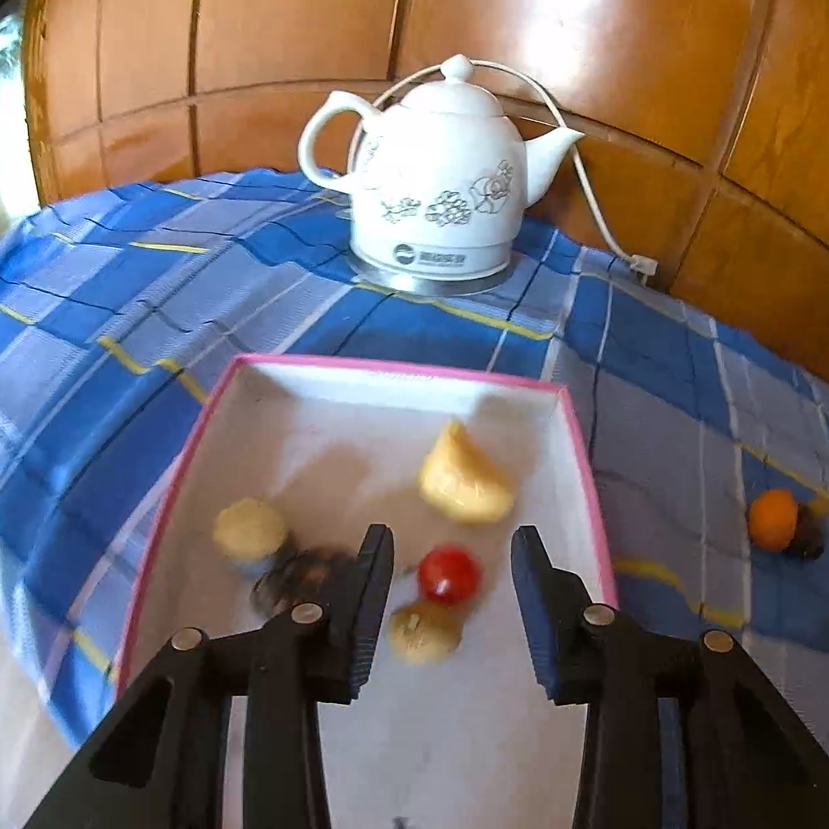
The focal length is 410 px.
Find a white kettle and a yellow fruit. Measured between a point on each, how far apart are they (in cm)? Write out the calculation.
White kettle: at (444, 180), depth: about 25.4 cm
Yellow fruit: at (458, 480), depth: about 17.7 cm
Offset across the image: about 20.1 cm
Depth offset = 25.4 - 17.7 = 7.7 cm
Distance = sqrt(offset across the image^2 + depth offset^2) = sqrt(20.1^2 + 7.7^2) = 21.5 cm
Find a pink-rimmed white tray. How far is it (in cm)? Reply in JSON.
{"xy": [458, 743], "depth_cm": 12.6}
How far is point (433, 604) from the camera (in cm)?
14.5
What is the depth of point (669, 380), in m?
0.301
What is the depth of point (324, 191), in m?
0.453
